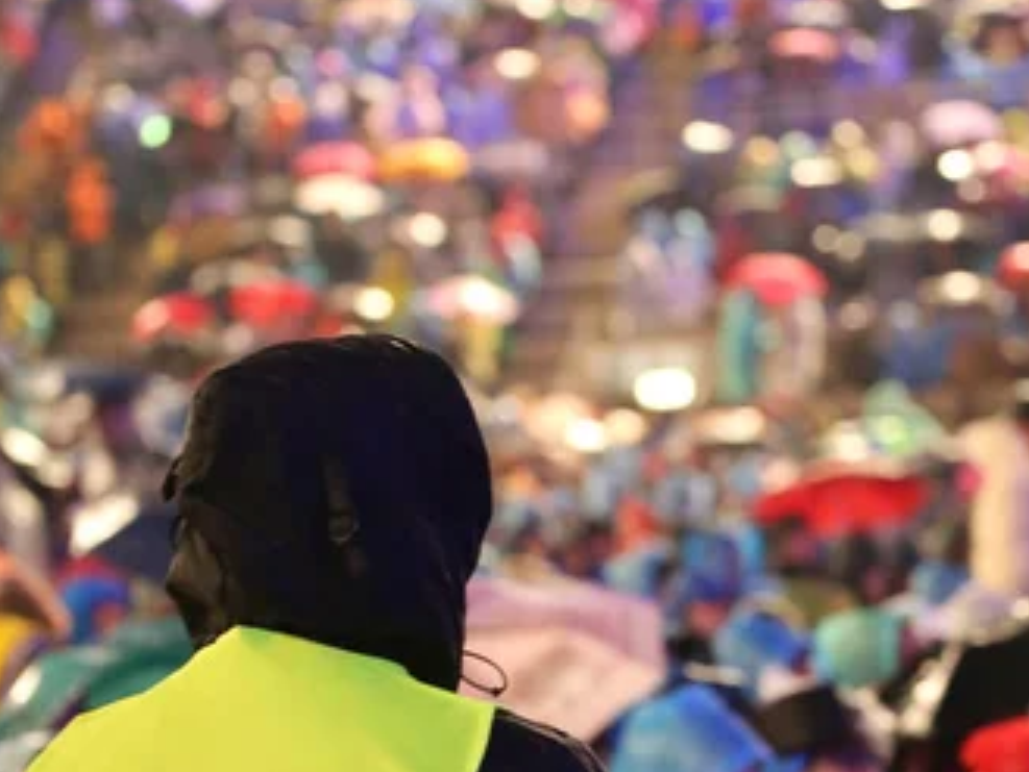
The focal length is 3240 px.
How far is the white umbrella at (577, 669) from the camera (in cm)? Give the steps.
Endpoints: (464, 662), (665, 662)
Real span ≈ 31.0 cm
Span in pixels = 665 − 464 = 201 px
Distance = focal length × real span / span in pixels = 3240 × 31.0 / 201 = 499.7 cm
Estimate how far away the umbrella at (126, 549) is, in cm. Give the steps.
Endpoints: (99, 562), (169, 506)
Real span ≈ 14.6 cm
Span in pixels = √((169 − 99)² + (562 − 506)²) = 90 px
Distance = focal length × real span / span in pixels = 3240 × 14.6 / 90 = 525.6 cm
